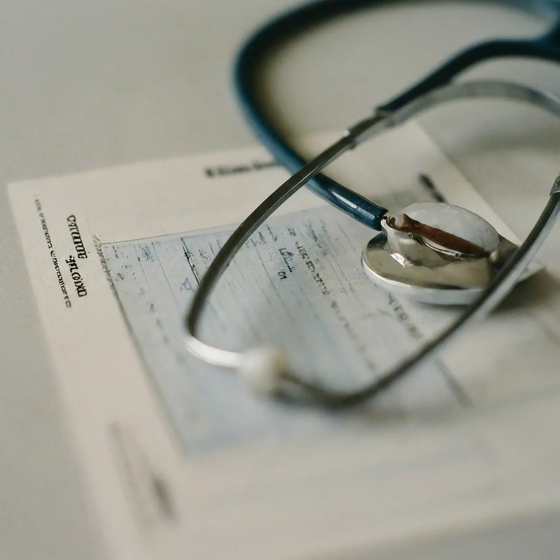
How long is the stethoscope chestpiece at its longest point (centimeters)? Answer: 4.8 cm.
The white plastic fitting — how wide is it in reality (centimeters)? Answer: 1.1 cm.
Quick one: depth of the white plastic fitting (centimeters)? Answer: 22.4 cm.
